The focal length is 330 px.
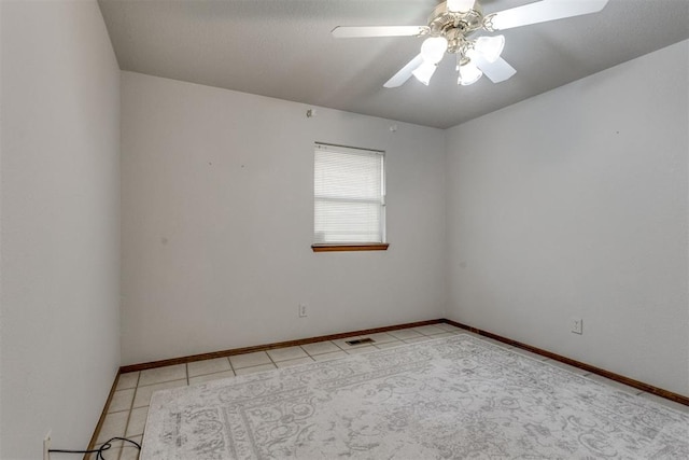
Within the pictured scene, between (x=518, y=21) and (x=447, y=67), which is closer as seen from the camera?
(x=518, y=21)

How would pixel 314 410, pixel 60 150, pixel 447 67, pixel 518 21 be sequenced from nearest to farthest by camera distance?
pixel 60 150 < pixel 518 21 < pixel 314 410 < pixel 447 67

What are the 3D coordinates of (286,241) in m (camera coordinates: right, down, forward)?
(-0.56, 0.12, 3.23)

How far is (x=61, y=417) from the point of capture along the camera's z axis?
1.28m

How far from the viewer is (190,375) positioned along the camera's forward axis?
2555 mm

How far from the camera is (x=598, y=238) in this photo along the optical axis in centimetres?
264

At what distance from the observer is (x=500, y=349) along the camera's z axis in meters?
3.13

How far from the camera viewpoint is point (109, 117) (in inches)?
87.8

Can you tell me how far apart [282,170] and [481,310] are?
260 cm

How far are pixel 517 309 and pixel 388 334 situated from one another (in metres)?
1.32

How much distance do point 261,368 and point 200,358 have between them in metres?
0.59

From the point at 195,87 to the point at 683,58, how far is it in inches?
141

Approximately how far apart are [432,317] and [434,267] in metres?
0.60

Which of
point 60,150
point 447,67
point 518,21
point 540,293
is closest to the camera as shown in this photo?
point 60,150

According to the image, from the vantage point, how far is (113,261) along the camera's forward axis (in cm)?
237

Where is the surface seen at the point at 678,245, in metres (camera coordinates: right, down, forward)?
(2.23, 0.10, 2.22)

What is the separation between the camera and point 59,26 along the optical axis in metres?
1.29

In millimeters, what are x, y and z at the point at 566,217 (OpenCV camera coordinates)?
(1913, -111, 2863)

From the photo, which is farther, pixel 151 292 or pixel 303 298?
pixel 303 298

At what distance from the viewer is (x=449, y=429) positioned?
1855 mm

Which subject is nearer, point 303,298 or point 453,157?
point 303,298

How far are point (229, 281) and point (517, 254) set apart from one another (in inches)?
109

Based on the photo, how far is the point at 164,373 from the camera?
2.59 meters
